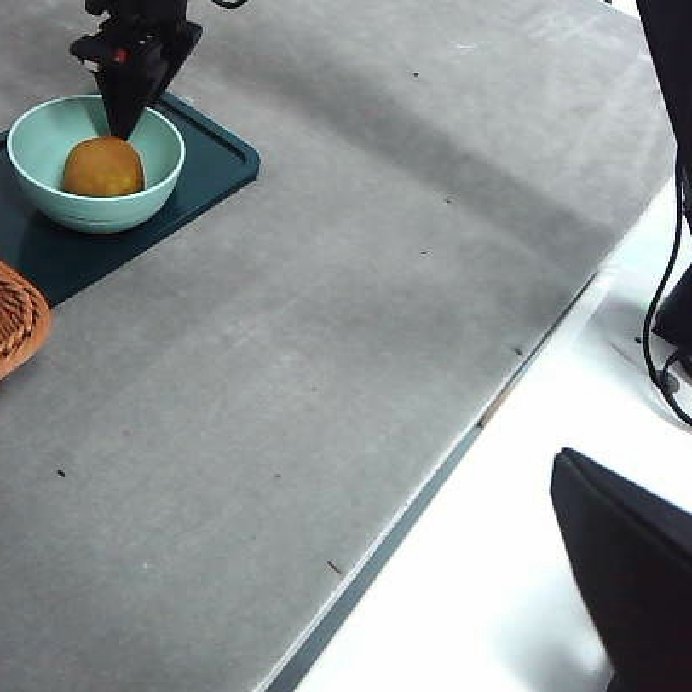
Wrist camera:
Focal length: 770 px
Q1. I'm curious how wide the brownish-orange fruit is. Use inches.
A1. roughly 2.1 inches

